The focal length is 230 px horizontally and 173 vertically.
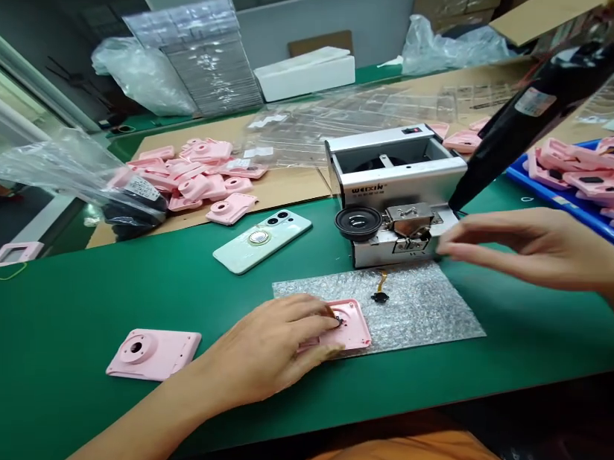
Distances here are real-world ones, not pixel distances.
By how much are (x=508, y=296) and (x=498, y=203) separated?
248 millimetres

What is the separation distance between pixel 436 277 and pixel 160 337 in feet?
1.175

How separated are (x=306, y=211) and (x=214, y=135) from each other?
0.583 meters

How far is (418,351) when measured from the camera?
0.230 m

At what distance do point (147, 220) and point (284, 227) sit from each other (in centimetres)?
27.9

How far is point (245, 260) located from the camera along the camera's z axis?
35.1cm

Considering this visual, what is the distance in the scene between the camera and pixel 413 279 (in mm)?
288

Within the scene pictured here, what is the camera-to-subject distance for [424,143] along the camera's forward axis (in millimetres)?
290

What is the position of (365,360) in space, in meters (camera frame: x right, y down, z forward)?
(0.061, 0.181, 0.226)

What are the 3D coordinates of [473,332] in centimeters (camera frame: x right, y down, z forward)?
(17.9, 14.5, 23.1)

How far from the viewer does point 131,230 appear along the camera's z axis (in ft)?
1.514

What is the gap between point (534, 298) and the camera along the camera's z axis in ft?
0.868

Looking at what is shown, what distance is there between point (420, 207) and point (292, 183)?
1.027ft

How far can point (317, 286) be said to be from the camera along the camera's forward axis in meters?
0.298

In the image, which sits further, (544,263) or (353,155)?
(353,155)

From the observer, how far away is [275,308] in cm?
22.5

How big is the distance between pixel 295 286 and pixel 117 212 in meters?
0.383

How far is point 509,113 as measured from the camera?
186mm

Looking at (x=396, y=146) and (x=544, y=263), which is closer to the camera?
(x=544, y=263)

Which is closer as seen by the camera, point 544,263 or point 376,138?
point 544,263

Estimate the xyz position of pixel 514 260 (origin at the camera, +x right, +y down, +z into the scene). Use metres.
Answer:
(0.154, 0.030, 0.165)
